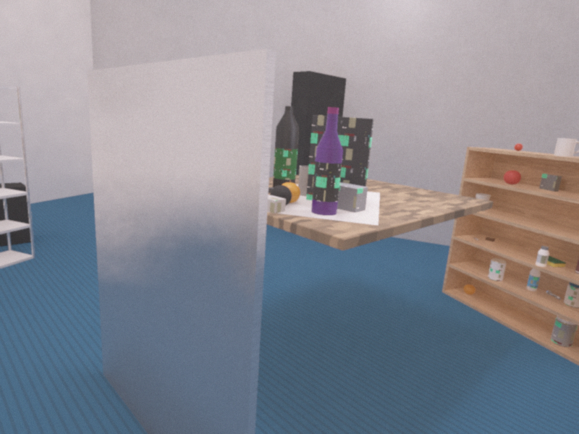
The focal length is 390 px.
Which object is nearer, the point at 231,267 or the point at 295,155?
the point at 231,267

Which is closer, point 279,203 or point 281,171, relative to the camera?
point 279,203

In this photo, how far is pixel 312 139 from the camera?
4.206 feet

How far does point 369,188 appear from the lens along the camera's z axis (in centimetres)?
168.1

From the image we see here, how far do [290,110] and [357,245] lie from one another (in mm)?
710

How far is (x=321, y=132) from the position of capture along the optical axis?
1.27m

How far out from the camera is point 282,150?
146.4 centimetres

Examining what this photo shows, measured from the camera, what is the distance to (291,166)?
148.2 cm

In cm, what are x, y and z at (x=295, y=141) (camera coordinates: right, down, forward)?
(2.3, -28.5, 146.9)

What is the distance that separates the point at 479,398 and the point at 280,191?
110.4cm

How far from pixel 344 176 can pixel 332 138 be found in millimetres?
221

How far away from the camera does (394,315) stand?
208.0 centimetres

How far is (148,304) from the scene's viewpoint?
1079mm

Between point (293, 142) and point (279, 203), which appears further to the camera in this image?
point (293, 142)

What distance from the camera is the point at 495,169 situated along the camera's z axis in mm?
2306

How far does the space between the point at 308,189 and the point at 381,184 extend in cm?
61.6

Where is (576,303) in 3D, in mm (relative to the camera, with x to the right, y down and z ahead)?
(1362, 411, 1852)
